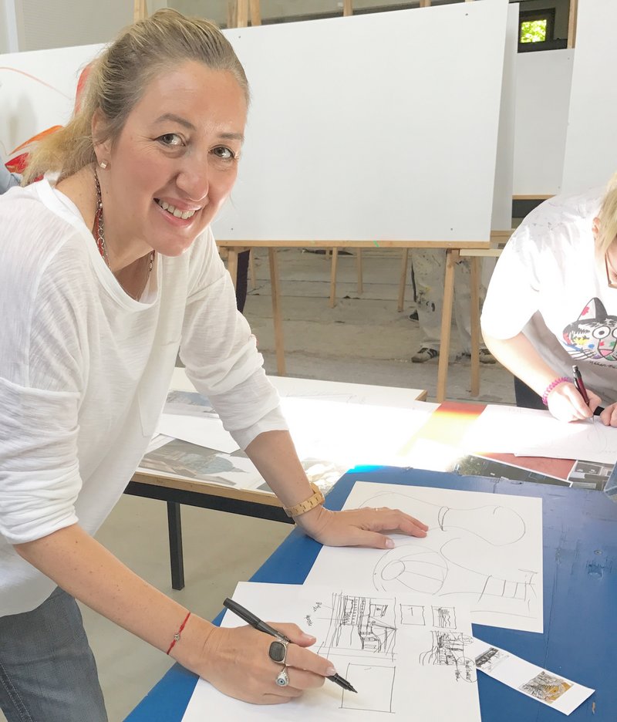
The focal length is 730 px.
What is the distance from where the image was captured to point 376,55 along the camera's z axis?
281 cm

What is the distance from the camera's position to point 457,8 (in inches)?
104

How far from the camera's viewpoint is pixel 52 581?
92cm

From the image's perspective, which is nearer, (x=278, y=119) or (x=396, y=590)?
(x=396, y=590)

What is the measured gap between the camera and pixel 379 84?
284cm

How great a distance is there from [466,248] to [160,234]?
2.19 meters

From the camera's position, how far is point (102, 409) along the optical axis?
2.92 feet

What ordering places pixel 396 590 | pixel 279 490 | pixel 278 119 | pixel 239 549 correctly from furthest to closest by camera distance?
pixel 278 119, pixel 239 549, pixel 279 490, pixel 396 590

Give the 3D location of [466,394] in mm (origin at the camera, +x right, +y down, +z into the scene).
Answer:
(807, 171, 3705)

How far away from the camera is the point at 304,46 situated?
2916mm

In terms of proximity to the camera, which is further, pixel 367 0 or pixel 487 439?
pixel 367 0

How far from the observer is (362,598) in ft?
2.85

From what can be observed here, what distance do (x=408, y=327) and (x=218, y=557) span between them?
3.06 metres

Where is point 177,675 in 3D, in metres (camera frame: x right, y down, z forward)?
(-0.14, 0.33, 0.76)

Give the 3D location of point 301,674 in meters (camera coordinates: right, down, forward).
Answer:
(-0.01, 0.30, 0.71)

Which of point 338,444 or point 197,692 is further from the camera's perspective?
point 338,444

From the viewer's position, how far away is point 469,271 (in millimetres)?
3842

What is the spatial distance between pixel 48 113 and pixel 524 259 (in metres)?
2.80

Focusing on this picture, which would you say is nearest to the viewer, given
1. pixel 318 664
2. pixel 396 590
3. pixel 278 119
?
pixel 318 664

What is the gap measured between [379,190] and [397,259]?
16.9 feet

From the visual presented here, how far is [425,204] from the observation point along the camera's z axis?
2.90 meters

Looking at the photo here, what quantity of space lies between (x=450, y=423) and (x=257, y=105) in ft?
6.68

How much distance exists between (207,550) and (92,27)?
5.28 metres
